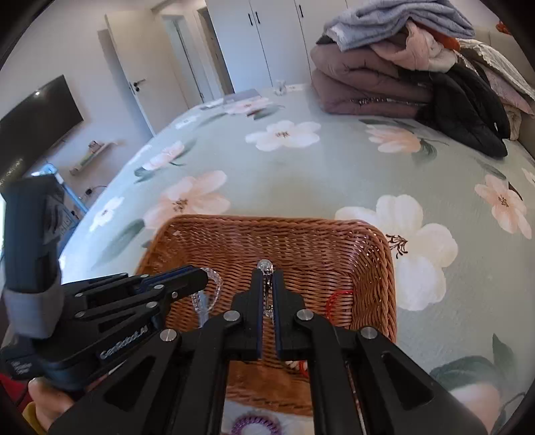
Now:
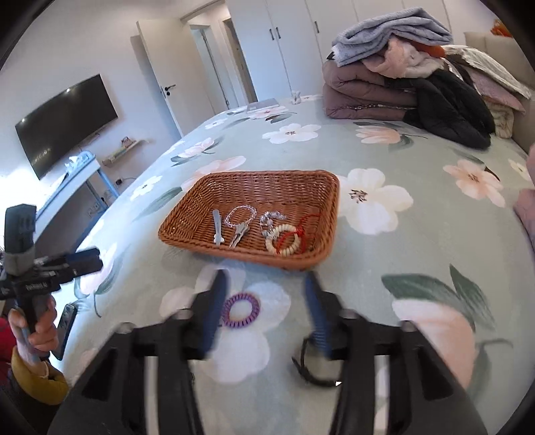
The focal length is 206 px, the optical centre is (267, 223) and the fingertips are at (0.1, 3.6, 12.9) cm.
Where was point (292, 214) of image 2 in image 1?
[313, 288]
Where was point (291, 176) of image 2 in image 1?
[308, 230]
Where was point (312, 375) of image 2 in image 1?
out of view
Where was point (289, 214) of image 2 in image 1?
[308, 289]
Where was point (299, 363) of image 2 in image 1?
out of view
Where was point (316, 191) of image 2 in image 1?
[348, 253]
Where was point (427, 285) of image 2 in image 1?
[472, 367]
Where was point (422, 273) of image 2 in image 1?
[470, 355]
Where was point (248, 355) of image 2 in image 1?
out of view
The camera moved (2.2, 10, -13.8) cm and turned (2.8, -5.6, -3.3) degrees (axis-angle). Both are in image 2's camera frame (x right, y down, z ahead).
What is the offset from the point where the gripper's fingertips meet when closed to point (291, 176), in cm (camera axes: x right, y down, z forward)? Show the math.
Same point in image 1: (308, 230)
Lens distortion: small
With the camera's turn undone = (308, 230) rotated by (-2.8, 5.6, 3.3) degrees = (329, 243)
Parallax in y = 243 − 176 = 67 px
Pixels from centre = 243 − 223 = 20 px
Depth = (focal length × move down − pixels from centre × move ahead) / parallax = (206 × 10 − 20 × (-13.8)) / 67 = (2060 − (-276)) / 67 = 2336 / 67 = 34.9 cm
Right of the camera ≈ 4.2 cm
Down from the camera ≈ -8.2 cm
Offset = (right, down, depth) − fingertips = (4.2, -8.2, 34.9) − (0.1, 3.6, 12.9) = (4.1, -11.8, 22.0) cm
Between the fingers? no
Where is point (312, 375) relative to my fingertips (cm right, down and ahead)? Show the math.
Same point in image 1: out of view, so can't triangulate
Depth ≈ 16.7 cm
Right of the camera ≈ 4.7 cm
Down from the camera ≈ 15.8 cm
Offset = (right, down, depth) − fingertips = (4.7, 15.8, 16.7) − (0.1, 3.6, 12.9) = (4.6, 12.2, 3.8) cm
Between the fingers? no
